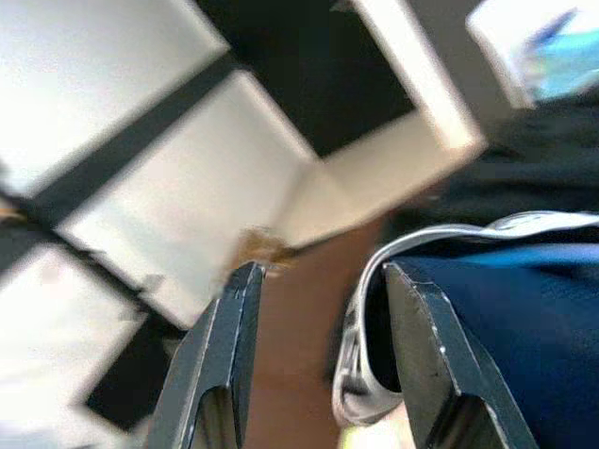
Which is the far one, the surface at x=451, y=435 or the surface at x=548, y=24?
The surface at x=548, y=24.
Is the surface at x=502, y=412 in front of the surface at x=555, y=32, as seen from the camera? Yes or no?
Yes.
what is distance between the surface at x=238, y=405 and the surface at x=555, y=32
Around 1177 mm.
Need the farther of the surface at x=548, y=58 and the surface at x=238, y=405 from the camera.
The surface at x=548, y=58.
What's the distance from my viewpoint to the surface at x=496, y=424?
Around 63 mm.
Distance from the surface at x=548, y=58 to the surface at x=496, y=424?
Around 1080 mm.
